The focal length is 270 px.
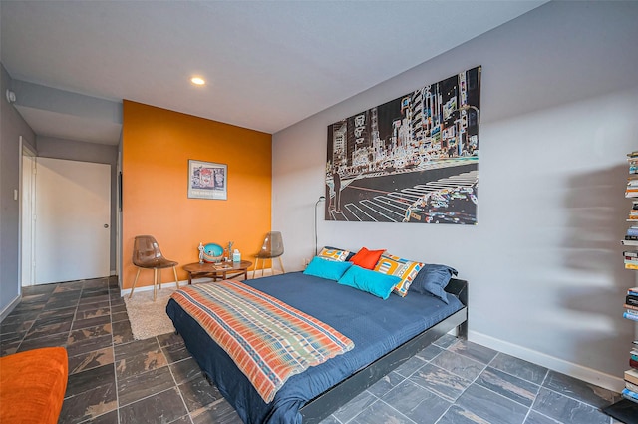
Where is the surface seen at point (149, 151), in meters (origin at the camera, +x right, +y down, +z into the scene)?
(-2.60, -0.93, 4.07)

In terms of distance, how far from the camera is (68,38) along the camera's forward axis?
2.51 m

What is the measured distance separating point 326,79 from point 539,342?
3381 millimetres

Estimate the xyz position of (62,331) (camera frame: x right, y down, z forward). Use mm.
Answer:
(-2589, 1207, 2682)

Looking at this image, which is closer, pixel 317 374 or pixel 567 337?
pixel 317 374

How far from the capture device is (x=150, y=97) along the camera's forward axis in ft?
12.3

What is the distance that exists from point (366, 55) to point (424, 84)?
0.71m

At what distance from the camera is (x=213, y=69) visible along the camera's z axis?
120 inches

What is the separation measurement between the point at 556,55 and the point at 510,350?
2.45m

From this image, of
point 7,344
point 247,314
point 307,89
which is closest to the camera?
point 247,314

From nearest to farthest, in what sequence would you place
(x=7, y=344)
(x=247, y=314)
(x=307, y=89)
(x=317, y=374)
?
(x=317, y=374) < (x=247, y=314) < (x=7, y=344) < (x=307, y=89)

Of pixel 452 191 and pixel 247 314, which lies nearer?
pixel 247 314

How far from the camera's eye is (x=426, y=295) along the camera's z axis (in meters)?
2.53

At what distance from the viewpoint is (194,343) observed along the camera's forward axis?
1.95 meters

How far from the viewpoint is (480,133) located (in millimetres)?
2490

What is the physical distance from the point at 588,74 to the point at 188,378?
372 cm

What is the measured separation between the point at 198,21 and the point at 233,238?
3.45m

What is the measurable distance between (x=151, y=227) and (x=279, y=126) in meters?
2.75

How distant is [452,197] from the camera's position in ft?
8.69

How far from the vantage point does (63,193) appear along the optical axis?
4598 mm

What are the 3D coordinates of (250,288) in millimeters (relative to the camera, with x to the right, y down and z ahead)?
(-673, 757, 2621)

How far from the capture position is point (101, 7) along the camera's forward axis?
7.00 feet

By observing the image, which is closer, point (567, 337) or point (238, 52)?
point (567, 337)
